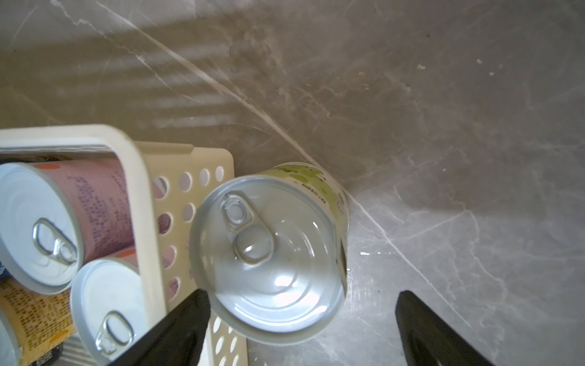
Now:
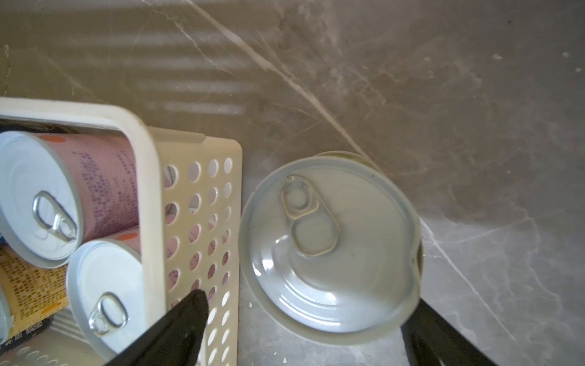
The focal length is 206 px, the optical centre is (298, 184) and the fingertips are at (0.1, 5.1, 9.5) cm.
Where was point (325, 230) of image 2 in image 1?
[261, 240]
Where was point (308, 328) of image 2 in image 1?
[263, 331]
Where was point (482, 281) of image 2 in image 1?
[434, 273]
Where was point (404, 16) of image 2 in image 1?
[337, 36]
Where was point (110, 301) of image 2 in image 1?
[115, 319]
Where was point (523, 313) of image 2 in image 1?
[474, 299]
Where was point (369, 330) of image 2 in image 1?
[313, 328]
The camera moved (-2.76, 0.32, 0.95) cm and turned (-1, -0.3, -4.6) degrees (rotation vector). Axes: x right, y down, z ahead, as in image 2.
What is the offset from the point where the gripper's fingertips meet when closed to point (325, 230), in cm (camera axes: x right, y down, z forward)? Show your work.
Match in image 1: (261, 240)
Lens distortion: small
Without the rotation = (261, 240) rotated by (1, 0.3, 4.6) degrees = (258, 233)
Shift in x = 258 − 325 = -67 px
Pixels from centre = 258 − 298 = -40 px
Depth = (focal length × move right − pixels from centre × move ahead) / shift = (206 × (-2.76) − (-40) × 0.95) / (-67) = (-568.56 − (-38)) / (-67) = -530.56 / (-67) = 7.9 cm
Right of the camera ≈ 1.0 cm
Down from the camera ≈ 1.6 cm
Offset = (right, down, depth) − fingertips = (1.0, 1.6, 7.9) − (0.1, 5.1, 9.5) = (0.9, -3.5, -1.6) cm
Is that point where the fingertips would close? no
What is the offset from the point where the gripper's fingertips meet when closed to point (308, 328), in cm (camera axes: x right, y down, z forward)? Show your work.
Match in image 1: (263, 331)
Lens distortion: small
Without the rotation = (263, 331) rotated by (1, 0.3, 4.6) degrees = (253, 322)
Shift in x = 253 − 308 = -55 px
Pixels from centre = 253 − 298 = -45 px
Depth = (focal length × move right − pixels from centre × move ahead) / shift = (206 × (-2.76) − (-45) × 0.95) / (-55) = (-568.56 − (-42.75)) / (-55) = -525.81 / (-55) = 9.6 cm
Right of the camera ≈ 0.5 cm
Down from the camera ≈ 6.2 cm
Offset = (right, down, depth) − fingertips = (0.5, 6.2, 9.6) − (0.1, 5.1, 9.5) = (0.4, 1.1, 0.1) cm
Is that point where the fingertips would close? maybe
